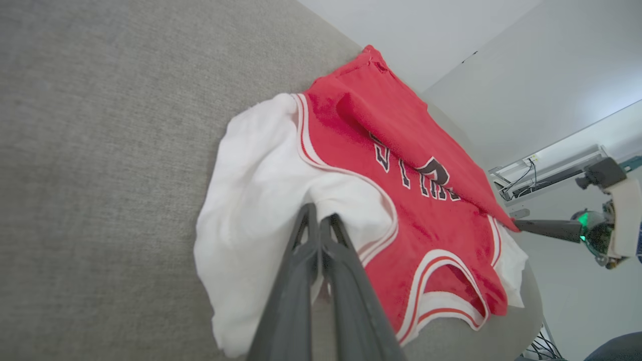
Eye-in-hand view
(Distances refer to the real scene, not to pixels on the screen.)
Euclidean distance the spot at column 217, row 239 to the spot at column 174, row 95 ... 8.7 centimetres
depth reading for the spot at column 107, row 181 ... 10.6 centimetres
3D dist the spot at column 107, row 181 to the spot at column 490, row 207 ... 39.8 centimetres
